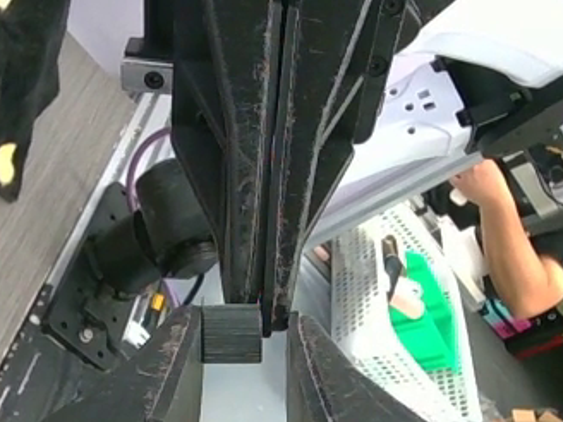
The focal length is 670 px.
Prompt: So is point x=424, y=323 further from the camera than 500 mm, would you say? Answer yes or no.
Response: Yes.

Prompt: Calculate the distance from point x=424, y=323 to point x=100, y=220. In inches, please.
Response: Roughly 19.6 in.

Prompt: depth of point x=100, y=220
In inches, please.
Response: Roughly 24.5 in.

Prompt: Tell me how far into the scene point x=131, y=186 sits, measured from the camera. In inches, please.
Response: Roughly 26.1 in.

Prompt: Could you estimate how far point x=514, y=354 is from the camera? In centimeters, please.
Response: Roughly 416.9 cm.

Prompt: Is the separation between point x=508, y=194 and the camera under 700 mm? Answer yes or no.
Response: No.

